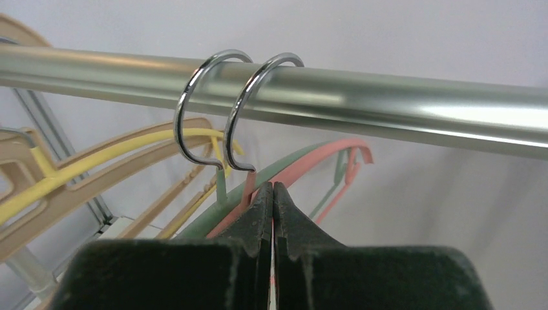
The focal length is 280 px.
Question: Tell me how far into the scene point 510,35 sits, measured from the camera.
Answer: 263 millimetres

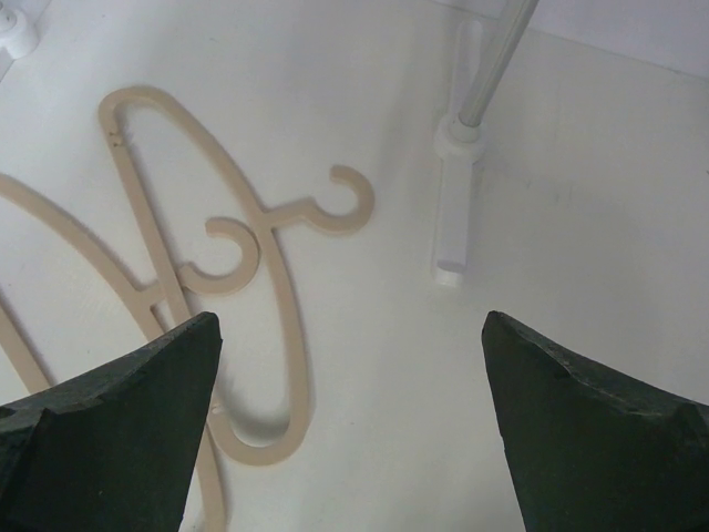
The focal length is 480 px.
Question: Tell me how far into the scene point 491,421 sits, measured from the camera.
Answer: 427 millimetres

